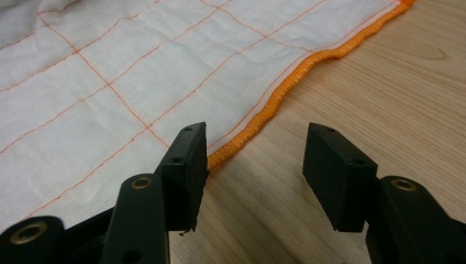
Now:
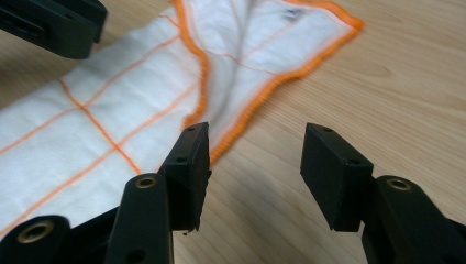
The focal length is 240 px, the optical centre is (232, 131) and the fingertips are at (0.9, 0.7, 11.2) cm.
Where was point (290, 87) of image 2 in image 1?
[327, 68]
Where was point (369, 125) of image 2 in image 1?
[419, 115]
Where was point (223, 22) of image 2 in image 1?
out of view
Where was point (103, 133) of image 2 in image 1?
[133, 113]
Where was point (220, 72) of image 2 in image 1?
[249, 47]
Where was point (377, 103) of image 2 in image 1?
[429, 90]
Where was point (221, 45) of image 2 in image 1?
[250, 18]
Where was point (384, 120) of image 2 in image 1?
[436, 109]
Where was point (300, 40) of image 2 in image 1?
[340, 15]
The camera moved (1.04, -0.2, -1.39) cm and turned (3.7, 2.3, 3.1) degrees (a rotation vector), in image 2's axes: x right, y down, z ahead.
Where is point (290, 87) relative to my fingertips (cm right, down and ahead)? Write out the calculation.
Same point in image 1: (327, 68)
Lens distortion: small
Corrected for the turn = (327, 68) rotated by (-3.7, -2.3, -3.1) degrees = (312, 80)
Parallax in x = 312 − 290 = 22 px
Pixels from centre = 312 − 232 = 80 px
Depth = (focal length × move right − pixels from centre × move ahead) / parallax = (240 × 1.04 − 80 × (-1.39)) / 22 = (249.6 − (-111.2)) / 22 = 360.8 / 22 = 16.4 cm
Right of the camera = (x − centre x) × depth / focal length = (290 − 232) × 16.4 / 240 = 4.0 cm
Down from the camera = (y − centre y) × depth / focal length = (87 − 131) × 16.4 / 240 = -3.0 cm
From the fingertips = (right, down, depth) − fingertips = (4.0, -3.0, 16.4) − (0.9, 0.7, 11.2) = (3.1, -3.7, 5.2) cm
Is that point where the fingertips would close? no
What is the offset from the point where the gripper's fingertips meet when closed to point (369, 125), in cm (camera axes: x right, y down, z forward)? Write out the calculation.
Same point in image 1: (419, 115)
Lens distortion: small
Corrected for the turn = (419, 115) rotated by (-3.7, -2.3, -3.1) degrees = (403, 121)
Parallax in x = 403 − 369 = 34 px
Pixels from centre = 403 − 232 = 171 px
Depth = (focal length × move right − pixels from centre × move ahead) / parallax = (240 × 1.04 − 171 × (-1.39)) / 34 = (249.6 − (-237.69)) / 34 = 487.29 / 34 = 14.3 cm
Right of the camera = (x − centre x) × depth / focal length = (369 − 232) × 14.3 / 240 = 8.2 cm
Down from the camera = (y − centre y) × depth / focal length = (125 − 131) × 14.3 / 240 = -0.4 cm
From the fingertips = (right, down, depth) − fingertips = (8.2, -0.4, 14.3) − (0.9, 0.7, 11.2) = (7.3, -1.1, 3.1) cm
Is that point where the fingertips would close? no
